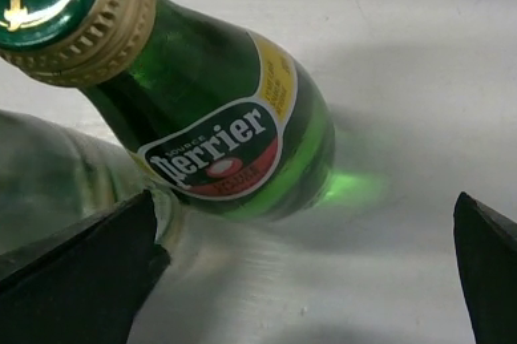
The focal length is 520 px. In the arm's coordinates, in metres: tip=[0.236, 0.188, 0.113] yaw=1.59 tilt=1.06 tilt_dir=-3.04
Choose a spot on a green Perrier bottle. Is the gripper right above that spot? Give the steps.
Green Perrier bottle: pixel (210, 114)
Where the gripper would land: (347, 223)
Error right in the image ≈ -0.017 m
Error up in the image ≈ 0.021 m
Image right, in the arm's axes = (cos(yaw), sin(yaw)) = (cos(1.59), sin(1.59)) = (-0.019, 1.000)
Image up, in the arm's axes = (-sin(yaw), cos(yaw)) = (-1.000, -0.019)
Move = error right · image right + error up · image up = -0.017 · (-0.019, 1.000) + 0.021 · (-1.000, -0.019) = (-0.021, -0.017) m
New position = tip + move = (0.236, 0.188) + (-0.021, -0.017) = (0.215, 0.171) m
Length of the move = √((-0.021)² + (-0.017)²) = 0.027 m
Lined up (within 0.02 m)? 0.027 ≥ 0.02, so no
